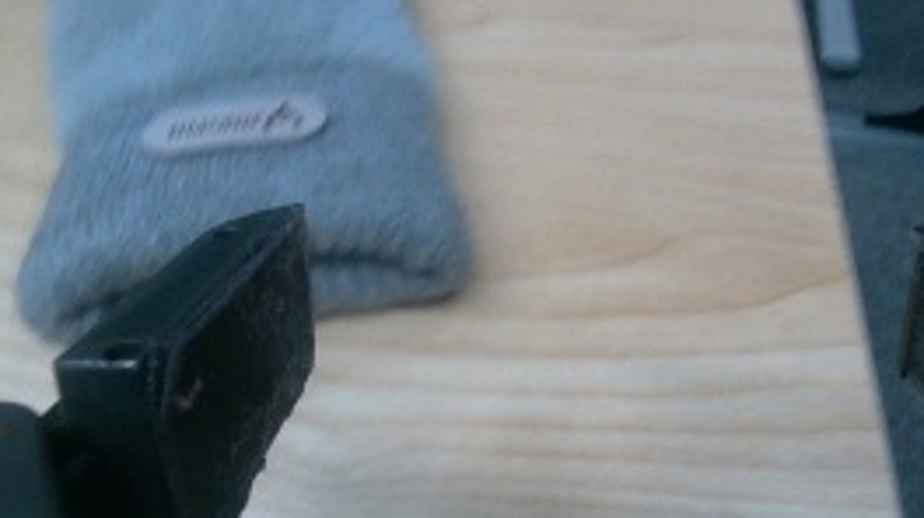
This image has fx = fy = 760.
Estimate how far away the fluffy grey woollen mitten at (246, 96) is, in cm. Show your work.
Actual span: about 9.0 cm
Edges: (57, 114), (433, 79)
Span in pixels = sqrt((433 - 57)^2 + (114 - 79)^2) = 378 px
Distance = focal length * actual span / span in pixels = 760 * 9.0 / 378 = 18.1 cm
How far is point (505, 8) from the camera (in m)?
0.273
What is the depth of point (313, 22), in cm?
20.1
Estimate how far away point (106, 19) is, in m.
0.204
